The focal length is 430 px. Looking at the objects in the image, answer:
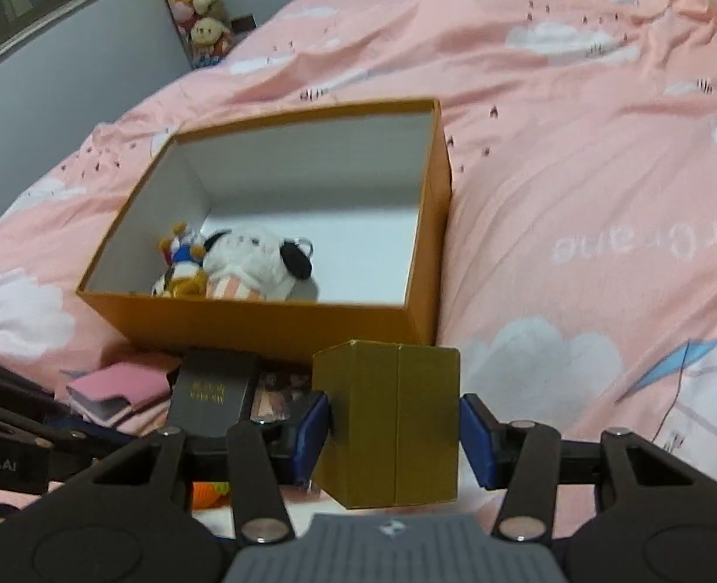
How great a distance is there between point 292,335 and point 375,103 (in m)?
0.215

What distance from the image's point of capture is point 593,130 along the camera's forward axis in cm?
32.1

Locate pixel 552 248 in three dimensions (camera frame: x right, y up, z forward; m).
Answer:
(0.110, 0.025, 0.233)

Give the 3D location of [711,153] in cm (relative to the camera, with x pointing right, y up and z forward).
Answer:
(24.3, 10.0, 22.1)

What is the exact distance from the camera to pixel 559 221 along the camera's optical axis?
0.797 ft

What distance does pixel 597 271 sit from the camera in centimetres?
20.3

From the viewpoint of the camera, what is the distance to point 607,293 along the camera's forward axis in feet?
0.630

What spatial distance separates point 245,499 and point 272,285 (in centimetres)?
31.0

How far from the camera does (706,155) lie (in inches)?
8.64

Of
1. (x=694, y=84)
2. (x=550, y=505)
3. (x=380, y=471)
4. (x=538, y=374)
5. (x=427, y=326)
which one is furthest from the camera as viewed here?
(x=694, y=84)

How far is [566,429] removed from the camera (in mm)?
176

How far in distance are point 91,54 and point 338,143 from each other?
1670 mm

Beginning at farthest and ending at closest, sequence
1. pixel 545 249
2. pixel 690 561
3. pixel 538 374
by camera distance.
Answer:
1. pixel 545 249
2. pixel 538 374
3. pixel 690 561

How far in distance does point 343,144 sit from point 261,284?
16.0 cm

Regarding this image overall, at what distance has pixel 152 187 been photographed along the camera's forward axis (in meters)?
0.415

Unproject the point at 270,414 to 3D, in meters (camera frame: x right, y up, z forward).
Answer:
(-0.067, -0.091, 0.316)

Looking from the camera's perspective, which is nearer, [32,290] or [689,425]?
[689,425]

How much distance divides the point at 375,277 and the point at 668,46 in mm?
704

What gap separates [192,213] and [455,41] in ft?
1.513

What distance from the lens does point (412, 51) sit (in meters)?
0.596

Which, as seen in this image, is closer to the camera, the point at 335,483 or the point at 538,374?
the point at 335,483

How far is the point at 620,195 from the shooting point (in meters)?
0.226

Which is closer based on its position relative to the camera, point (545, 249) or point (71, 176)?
point (545, 249)
